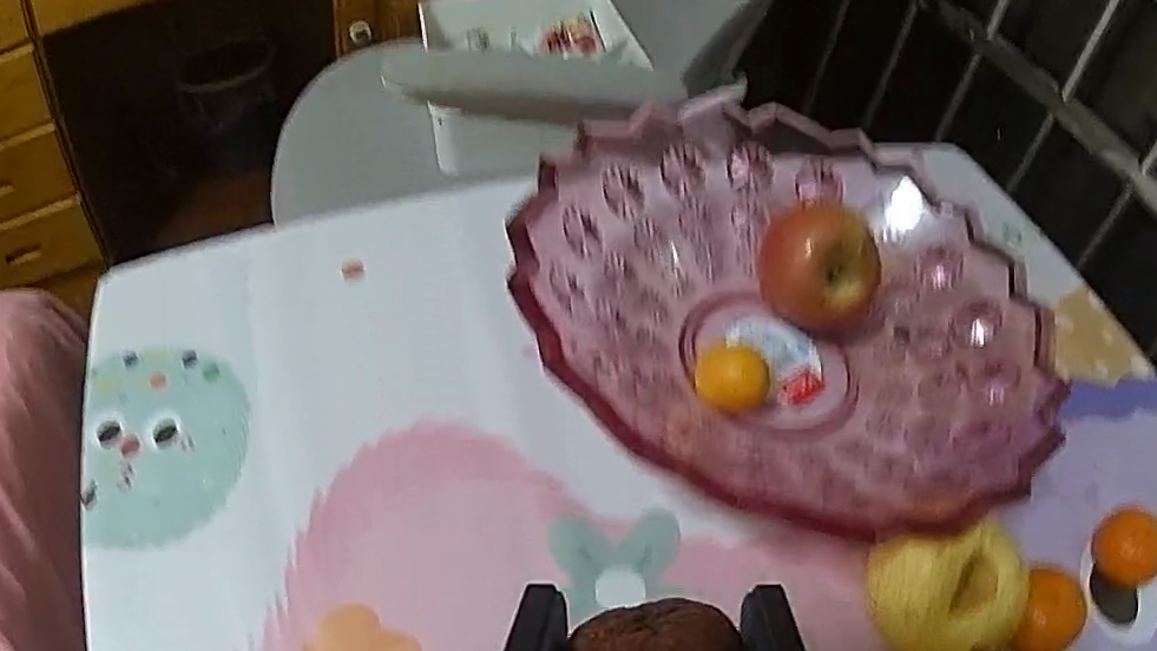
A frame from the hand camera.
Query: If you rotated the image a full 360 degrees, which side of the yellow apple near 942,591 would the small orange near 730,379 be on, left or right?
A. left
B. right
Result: A
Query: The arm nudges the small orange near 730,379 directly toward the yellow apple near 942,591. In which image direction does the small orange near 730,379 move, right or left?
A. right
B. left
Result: A
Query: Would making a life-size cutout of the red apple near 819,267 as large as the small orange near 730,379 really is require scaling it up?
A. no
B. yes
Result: A
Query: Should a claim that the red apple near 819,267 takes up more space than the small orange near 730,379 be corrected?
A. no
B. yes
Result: A
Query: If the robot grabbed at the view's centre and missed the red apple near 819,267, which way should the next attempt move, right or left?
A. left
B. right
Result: B
